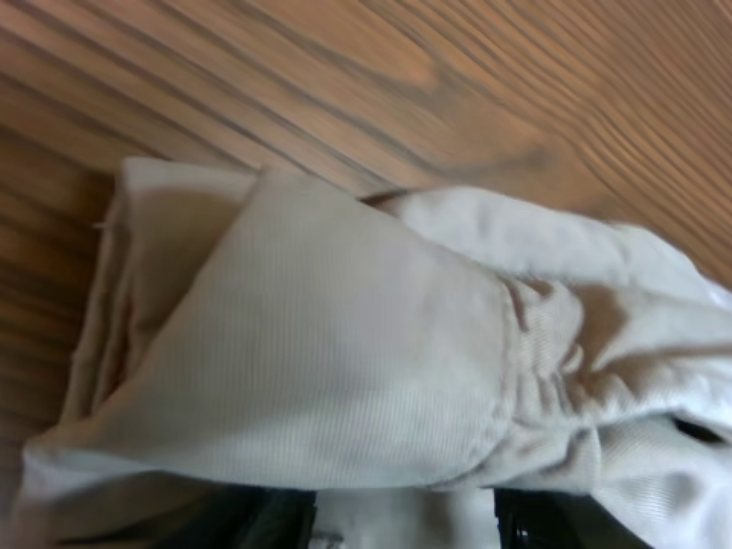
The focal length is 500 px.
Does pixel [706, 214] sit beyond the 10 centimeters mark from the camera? yes
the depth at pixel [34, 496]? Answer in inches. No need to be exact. 4 inches
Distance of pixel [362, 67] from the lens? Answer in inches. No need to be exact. 5 inches
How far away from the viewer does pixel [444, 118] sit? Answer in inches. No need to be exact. 5 inches
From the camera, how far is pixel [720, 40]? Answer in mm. 173 millimeters
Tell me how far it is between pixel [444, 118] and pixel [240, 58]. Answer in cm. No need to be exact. 5 centimeters
